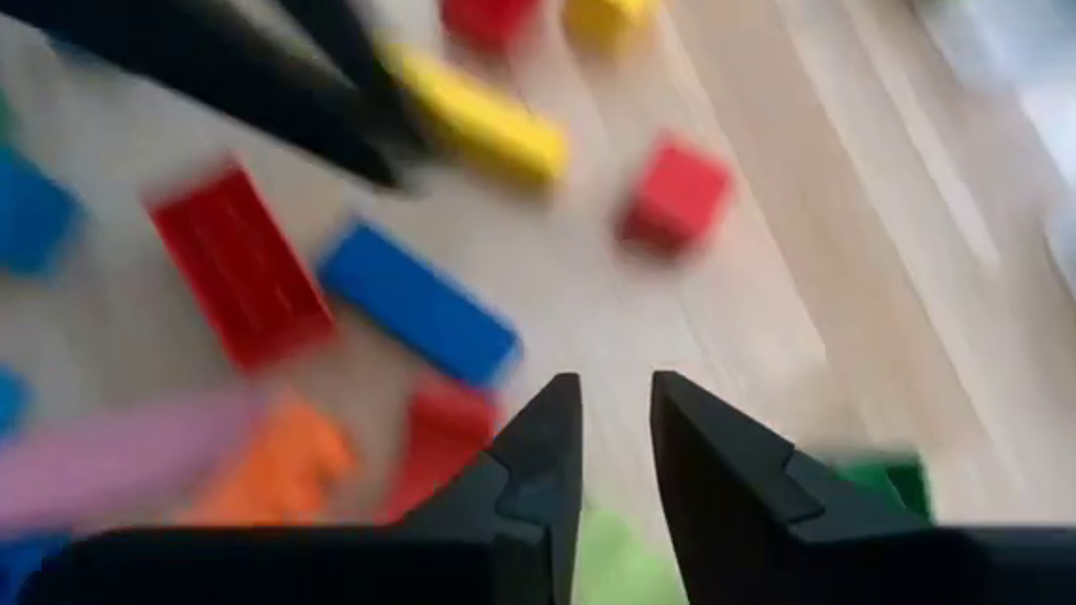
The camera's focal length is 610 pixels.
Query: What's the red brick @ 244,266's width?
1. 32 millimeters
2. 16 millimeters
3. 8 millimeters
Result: 1. 32 millimeters
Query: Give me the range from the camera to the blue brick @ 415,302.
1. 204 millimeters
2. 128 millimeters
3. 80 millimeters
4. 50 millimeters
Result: 1. 204 millimeters
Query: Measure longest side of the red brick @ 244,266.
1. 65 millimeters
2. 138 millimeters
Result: 1. 65 millimeters
